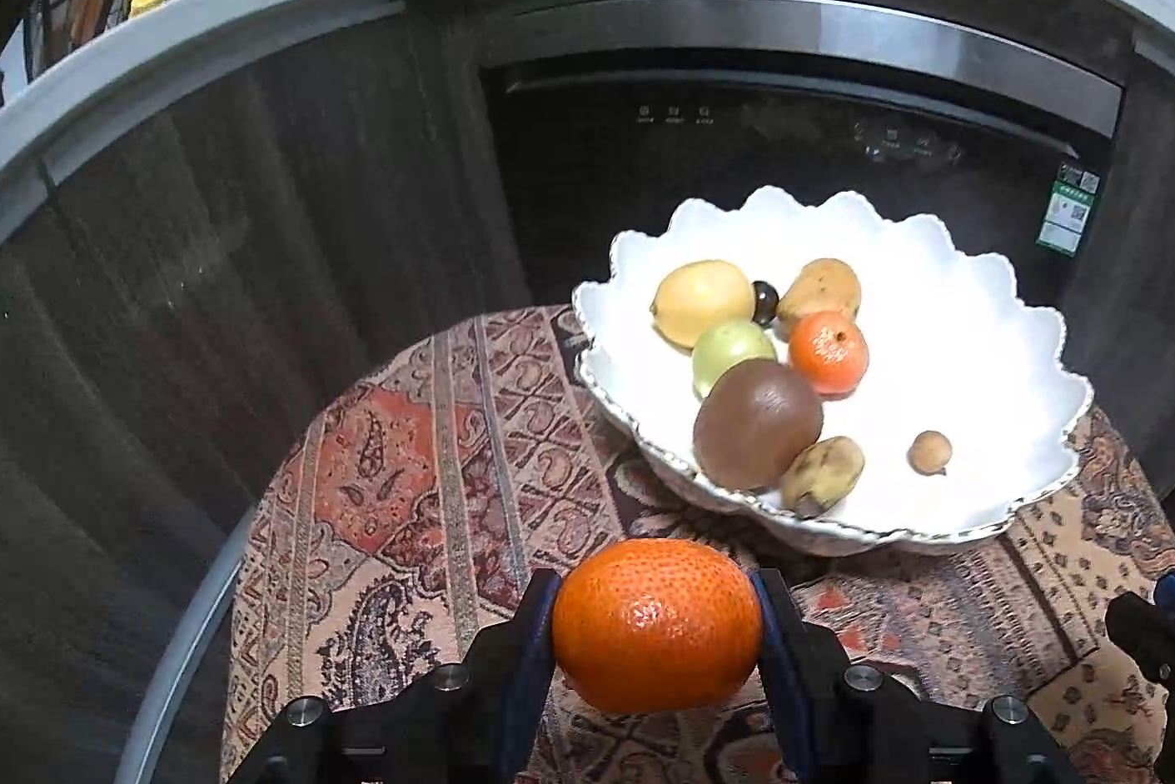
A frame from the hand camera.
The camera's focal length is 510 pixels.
If the image is revealed gradually from the bottom up, which of the kiwi at pixel x=760, y=416 or the tangerine at pixel x=659, y=623 appears last?
Options: the tangerine | the kiwi
=> the kiwi
In a depth image where larger numbers mean farther from the camera, which would have the larger value, the tangerine at pixel x=659, y=623 or the kiwi at pixel x=760, y=416?
Options: the tangerine | the kiwi
=> the kiwi
